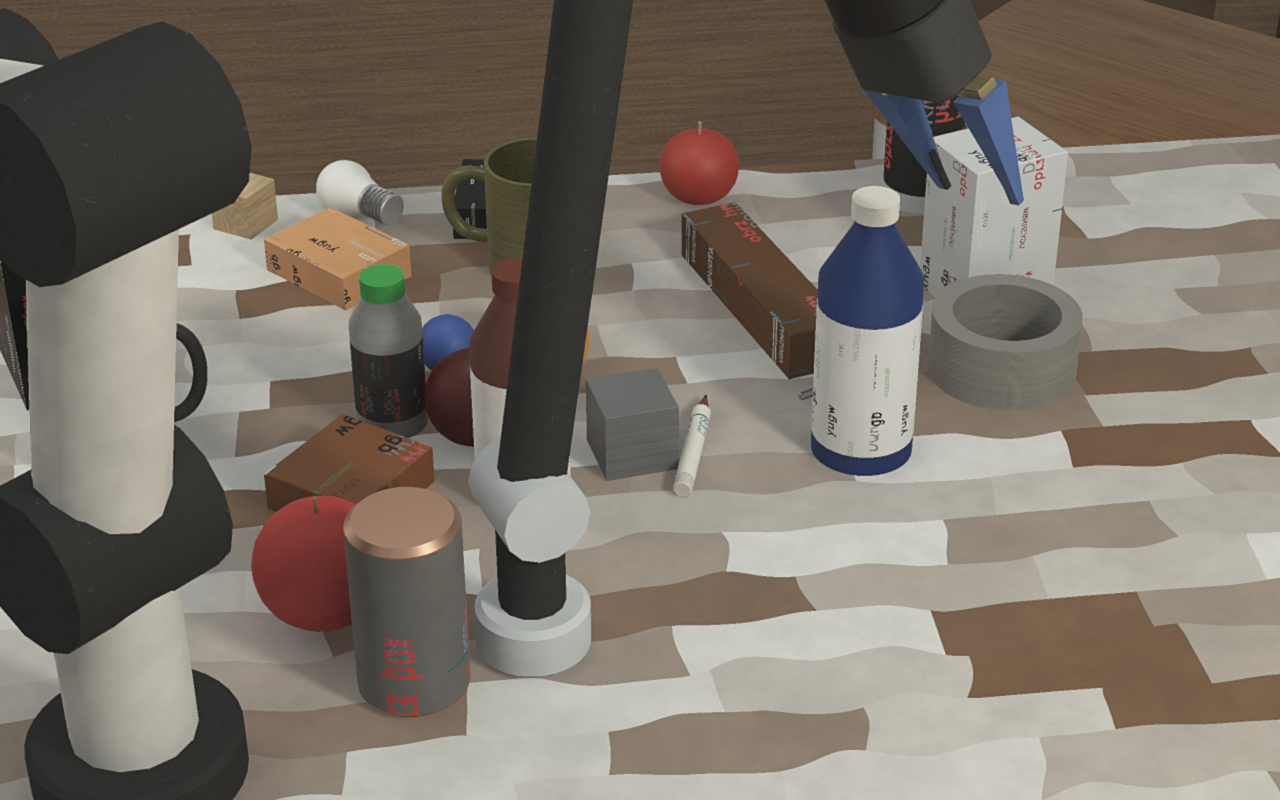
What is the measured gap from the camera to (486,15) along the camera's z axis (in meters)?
3.841

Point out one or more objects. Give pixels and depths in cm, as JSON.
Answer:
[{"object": "block", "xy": [632, 424], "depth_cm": 153.1}, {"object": "marker", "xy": [692, 449], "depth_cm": 155.9}]

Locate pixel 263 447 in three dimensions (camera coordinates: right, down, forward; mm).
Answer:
(-254, 32, 1585)

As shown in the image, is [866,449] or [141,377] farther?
[866,449]

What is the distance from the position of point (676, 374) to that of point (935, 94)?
0.418m

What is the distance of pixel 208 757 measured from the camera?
1276 millimetres

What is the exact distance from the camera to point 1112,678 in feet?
4.535

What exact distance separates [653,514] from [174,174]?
0.554m

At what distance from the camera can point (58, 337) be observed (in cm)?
109.4

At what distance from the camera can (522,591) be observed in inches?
53.64

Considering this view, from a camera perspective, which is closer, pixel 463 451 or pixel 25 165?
pixel 25 165

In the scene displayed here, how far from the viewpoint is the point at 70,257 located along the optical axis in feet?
3.351

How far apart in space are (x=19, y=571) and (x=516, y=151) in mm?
675

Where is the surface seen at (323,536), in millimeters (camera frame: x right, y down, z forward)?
(-186, 80, 1379)

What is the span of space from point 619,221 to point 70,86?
855 mm

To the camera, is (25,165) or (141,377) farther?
(141,377)

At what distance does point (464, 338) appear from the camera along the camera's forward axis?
1.636m

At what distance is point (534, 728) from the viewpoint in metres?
1.347
